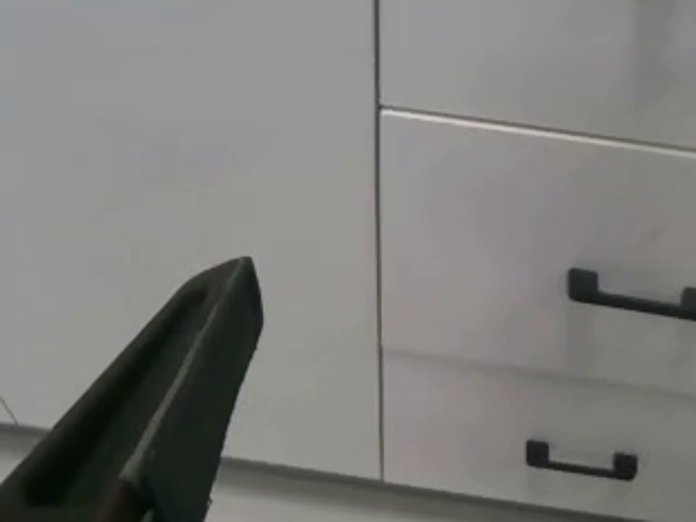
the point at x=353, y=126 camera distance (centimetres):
47
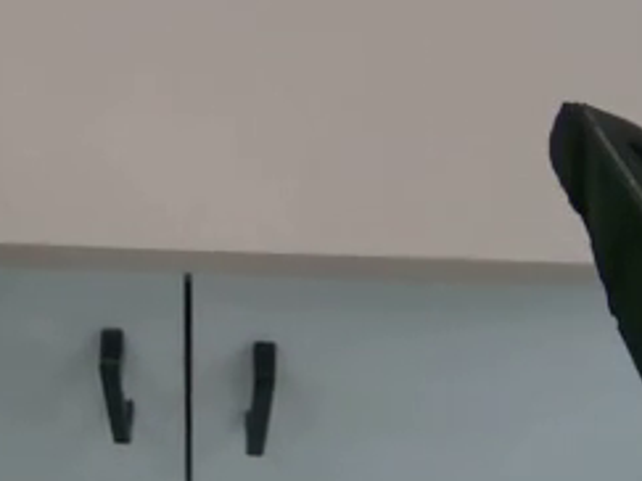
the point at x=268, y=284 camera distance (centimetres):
43
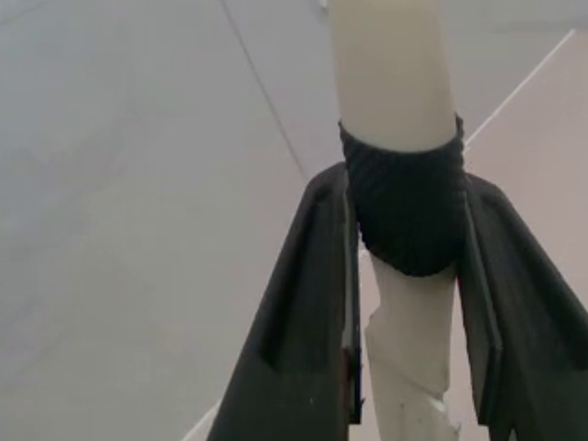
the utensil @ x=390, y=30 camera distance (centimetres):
8
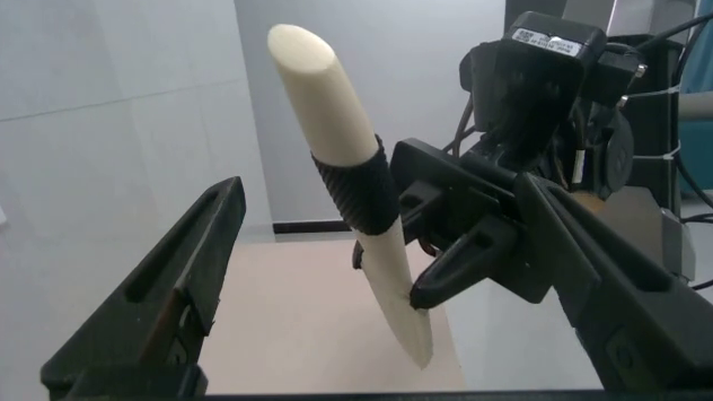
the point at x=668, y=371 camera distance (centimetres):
6
